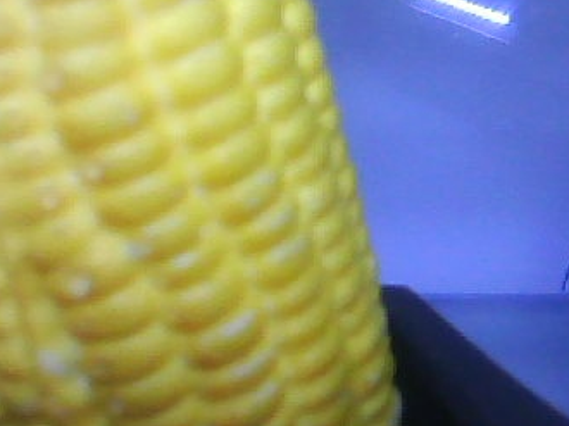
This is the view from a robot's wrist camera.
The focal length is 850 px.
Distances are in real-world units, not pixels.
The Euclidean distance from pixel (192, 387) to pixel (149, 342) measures 6 mm.
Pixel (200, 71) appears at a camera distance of 73 mm.
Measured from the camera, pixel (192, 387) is 81 mm away.
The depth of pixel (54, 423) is 81 mm.
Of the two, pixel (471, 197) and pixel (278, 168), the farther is pixel (471, 197).
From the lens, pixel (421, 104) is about 907 mm away.
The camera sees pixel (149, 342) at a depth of 78 mm.
